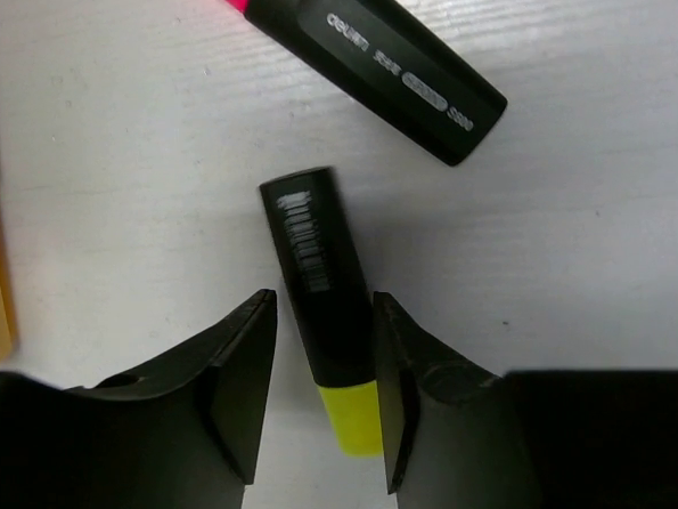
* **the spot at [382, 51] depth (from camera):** 11.6 cm
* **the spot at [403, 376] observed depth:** 8.0 cm
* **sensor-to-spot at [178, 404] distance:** 6.3 cm
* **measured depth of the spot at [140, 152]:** 15.0 cm
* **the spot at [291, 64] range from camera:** 13.4 cm
